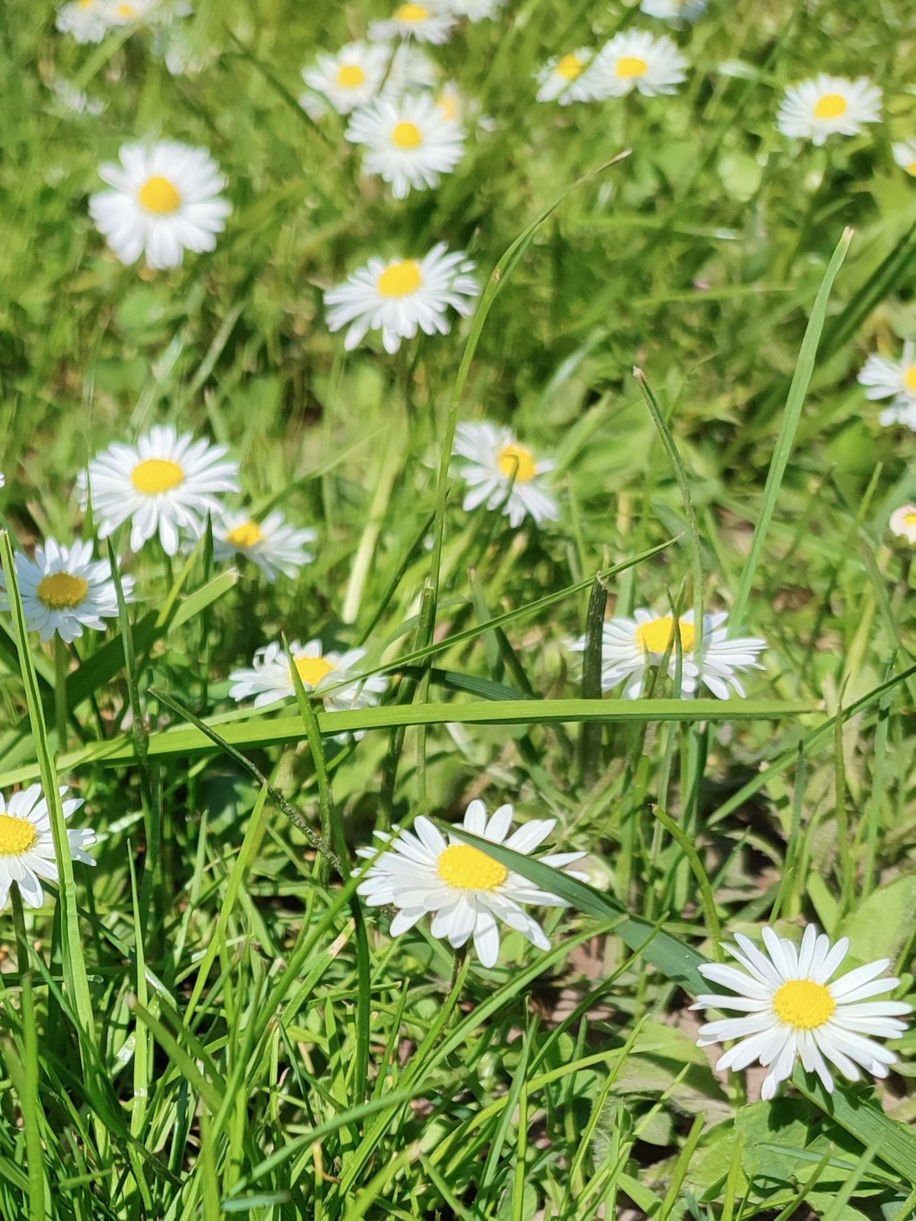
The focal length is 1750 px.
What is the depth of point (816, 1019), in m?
0.175
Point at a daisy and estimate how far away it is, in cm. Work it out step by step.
Position in the image: (464, 879)
Opposite edges: (362, 882), (586, 879)
Span in the image = sqrt((586 - 362)**2 + (882 - 879)**2) = 224 px
Physical span ~ 2.3 cm
Distance from the camera = focal length * physical span / span in the image = 1750 * 2.3 / 224 = 18.0 cm
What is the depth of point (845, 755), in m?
0.216
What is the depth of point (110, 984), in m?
0.198
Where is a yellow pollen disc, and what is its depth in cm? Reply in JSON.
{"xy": [470, 868], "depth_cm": 18.2}
